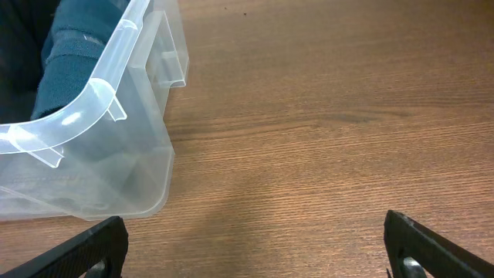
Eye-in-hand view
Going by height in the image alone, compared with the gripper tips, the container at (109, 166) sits higher.
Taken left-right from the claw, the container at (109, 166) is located 3.6 in left.
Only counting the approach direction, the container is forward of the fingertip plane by 2.8 in.
